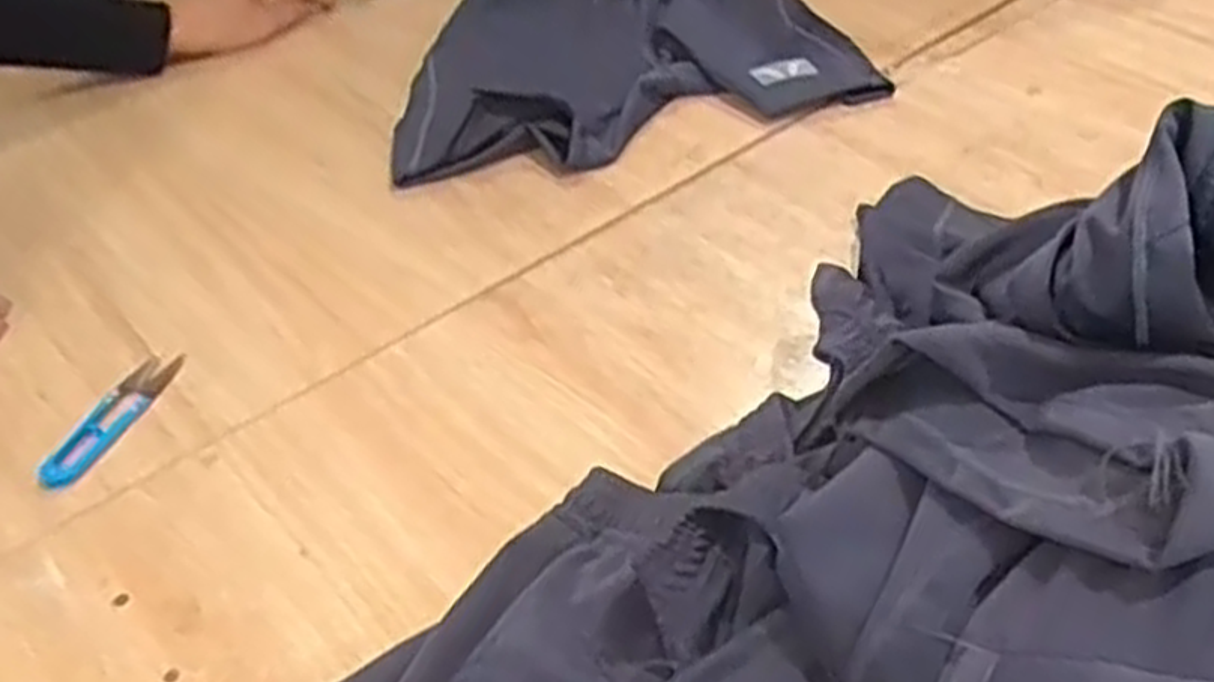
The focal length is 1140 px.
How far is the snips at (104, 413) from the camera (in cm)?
72.8
